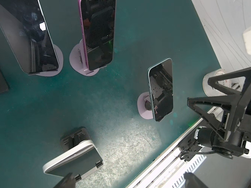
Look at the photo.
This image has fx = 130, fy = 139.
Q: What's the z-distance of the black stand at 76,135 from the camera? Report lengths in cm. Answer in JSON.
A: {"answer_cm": 33}
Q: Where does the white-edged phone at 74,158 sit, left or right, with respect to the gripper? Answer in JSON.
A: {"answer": "left"}
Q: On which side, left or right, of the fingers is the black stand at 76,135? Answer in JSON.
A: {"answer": "left"}
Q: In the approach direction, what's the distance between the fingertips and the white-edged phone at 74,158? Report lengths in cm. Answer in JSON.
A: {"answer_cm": 8}
